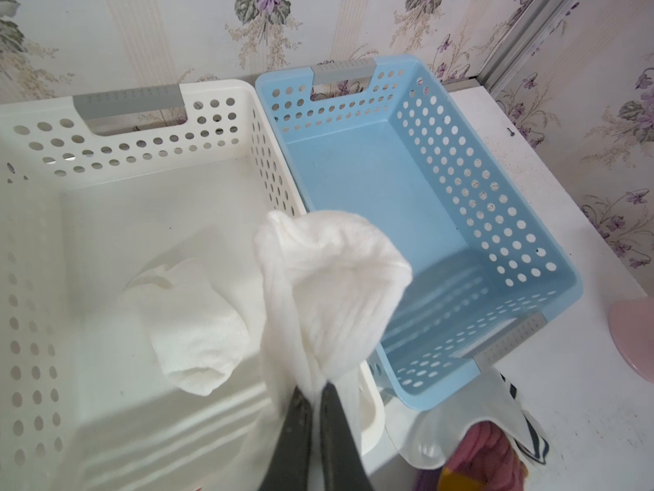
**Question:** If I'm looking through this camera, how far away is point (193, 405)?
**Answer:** 220 mm

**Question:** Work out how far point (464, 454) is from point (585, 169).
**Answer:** 482 mm

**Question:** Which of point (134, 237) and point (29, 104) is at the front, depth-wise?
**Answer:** point (29, 104)

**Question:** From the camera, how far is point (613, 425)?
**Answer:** 305 mm

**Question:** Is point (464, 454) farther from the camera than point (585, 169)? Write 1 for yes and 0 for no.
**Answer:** 0

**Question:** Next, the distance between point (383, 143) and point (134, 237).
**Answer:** 315 mm

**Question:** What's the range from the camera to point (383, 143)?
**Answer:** 380 mm

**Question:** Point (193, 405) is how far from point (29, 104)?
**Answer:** 252 mm

